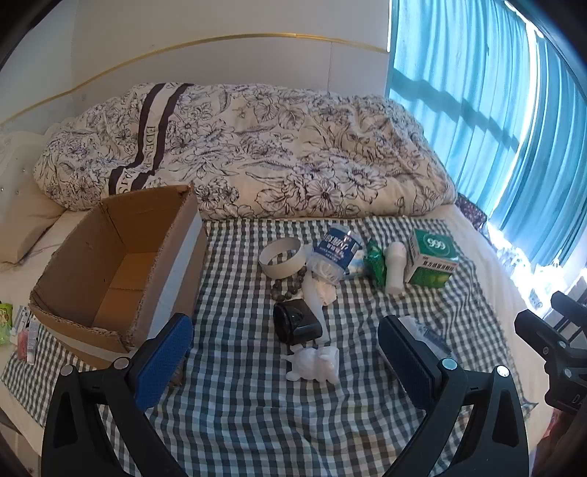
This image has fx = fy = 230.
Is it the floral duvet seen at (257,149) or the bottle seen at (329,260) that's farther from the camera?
floral duvet

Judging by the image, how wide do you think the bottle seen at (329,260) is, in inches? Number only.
2.3

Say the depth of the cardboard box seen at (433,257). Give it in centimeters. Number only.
32.8

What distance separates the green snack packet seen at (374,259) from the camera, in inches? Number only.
14.7

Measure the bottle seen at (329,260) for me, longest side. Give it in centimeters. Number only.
8.9

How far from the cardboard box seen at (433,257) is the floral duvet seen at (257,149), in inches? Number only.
20.0

